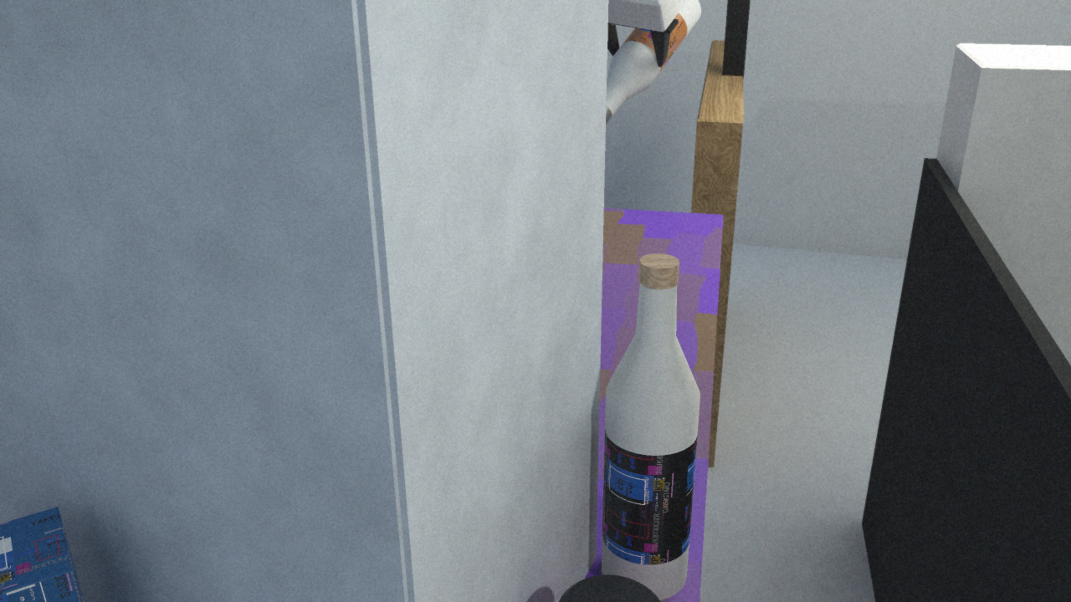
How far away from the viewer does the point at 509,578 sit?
0.655 m

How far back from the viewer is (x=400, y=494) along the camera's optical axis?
0.492 m

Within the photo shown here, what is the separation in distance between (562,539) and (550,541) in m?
0.031

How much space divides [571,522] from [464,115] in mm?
402

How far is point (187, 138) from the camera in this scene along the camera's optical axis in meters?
0.450

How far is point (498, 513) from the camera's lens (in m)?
0.615

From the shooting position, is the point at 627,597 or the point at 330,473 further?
the point at 627,597

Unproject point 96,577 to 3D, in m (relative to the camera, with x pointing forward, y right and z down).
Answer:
(0.640, -0.300, 0.189)

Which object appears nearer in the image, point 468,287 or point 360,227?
point 360,227

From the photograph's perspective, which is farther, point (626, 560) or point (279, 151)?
point (626, 560)

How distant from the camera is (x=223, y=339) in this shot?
495 millimetres

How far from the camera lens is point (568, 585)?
2.590ft

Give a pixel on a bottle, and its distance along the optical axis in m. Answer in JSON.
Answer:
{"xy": [651, 443], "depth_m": 0.736}

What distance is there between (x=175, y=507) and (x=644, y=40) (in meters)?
0.835

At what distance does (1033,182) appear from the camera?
141.5 centimetres

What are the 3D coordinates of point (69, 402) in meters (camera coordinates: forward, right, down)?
(0.573, -0.286, 0.062)

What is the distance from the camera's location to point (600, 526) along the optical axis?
0.896m

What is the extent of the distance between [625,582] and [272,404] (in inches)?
11.91
